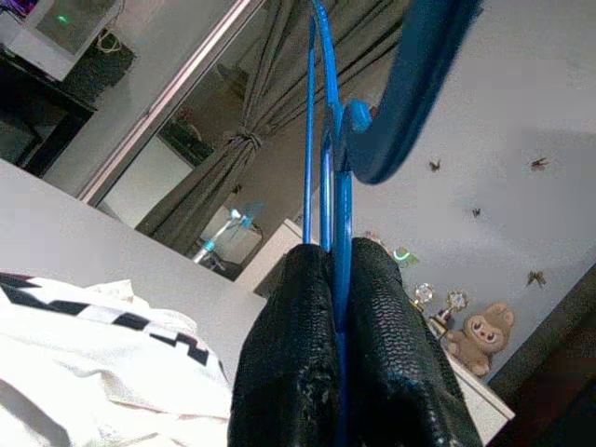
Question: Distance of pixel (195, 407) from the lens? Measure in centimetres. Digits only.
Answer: 31.7

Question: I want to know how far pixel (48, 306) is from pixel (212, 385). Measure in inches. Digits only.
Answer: 6.0

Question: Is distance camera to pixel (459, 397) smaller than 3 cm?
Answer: No.

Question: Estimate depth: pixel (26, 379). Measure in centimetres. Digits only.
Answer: 23.4

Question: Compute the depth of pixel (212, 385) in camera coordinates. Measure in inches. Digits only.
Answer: 13.6

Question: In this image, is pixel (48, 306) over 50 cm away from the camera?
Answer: No.

